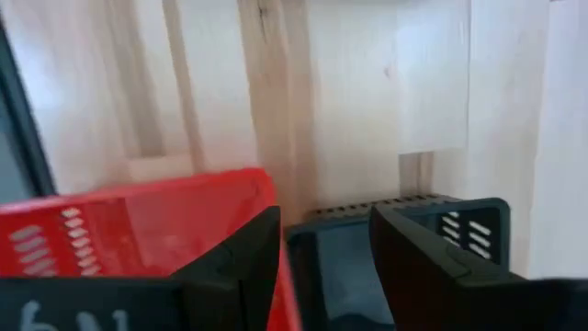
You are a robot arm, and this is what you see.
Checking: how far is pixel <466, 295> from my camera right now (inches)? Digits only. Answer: 2.1
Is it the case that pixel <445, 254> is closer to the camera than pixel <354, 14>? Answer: yes
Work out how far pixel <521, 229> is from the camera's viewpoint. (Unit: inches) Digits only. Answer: 8.2
